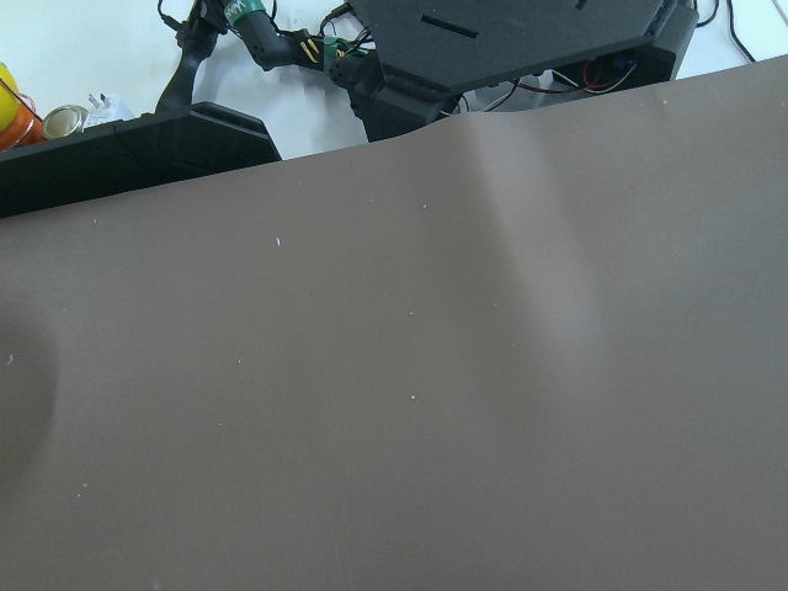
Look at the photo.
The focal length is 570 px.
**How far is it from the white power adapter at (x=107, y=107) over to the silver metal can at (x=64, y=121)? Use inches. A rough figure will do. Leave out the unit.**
2

